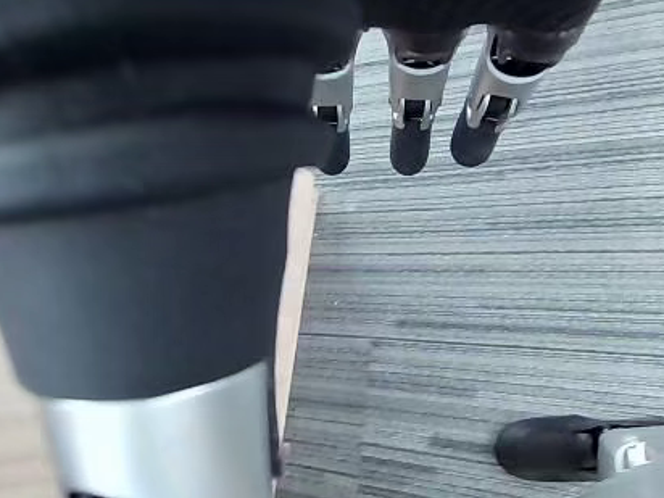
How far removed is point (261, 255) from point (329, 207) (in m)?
0.676

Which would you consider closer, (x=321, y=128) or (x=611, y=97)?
(x=321, y=128)

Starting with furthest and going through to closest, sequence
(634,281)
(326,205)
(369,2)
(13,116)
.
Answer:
(326,205), (634,281), (369,2), (13,116)

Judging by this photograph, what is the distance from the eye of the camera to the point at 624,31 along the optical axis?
620 millimetres

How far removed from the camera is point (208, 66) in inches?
1.93

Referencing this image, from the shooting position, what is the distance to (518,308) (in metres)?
0.577

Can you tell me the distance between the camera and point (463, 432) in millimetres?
561

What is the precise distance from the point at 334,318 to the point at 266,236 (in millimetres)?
621

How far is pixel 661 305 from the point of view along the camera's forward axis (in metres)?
0.514

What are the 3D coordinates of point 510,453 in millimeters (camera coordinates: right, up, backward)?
(193, -223, -511)

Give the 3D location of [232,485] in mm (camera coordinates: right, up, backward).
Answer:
(-13, -32, -63)

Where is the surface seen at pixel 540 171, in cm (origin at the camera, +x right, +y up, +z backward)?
(26.2, 9.6, -61.6)

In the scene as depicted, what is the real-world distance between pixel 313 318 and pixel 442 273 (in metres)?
0.193

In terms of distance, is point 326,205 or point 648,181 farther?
point 326,205

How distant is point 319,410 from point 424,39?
1.950 feet

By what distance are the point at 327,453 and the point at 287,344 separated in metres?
0.157

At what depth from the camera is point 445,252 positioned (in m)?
0.637

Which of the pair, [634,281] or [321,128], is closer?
[321,128]

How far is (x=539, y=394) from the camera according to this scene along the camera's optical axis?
53.9cm

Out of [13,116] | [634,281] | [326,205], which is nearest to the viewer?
[13,116]

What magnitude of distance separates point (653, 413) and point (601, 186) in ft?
0.855

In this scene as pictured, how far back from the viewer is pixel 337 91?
143 millimetres

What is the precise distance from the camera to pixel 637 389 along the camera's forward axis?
19.66 inches
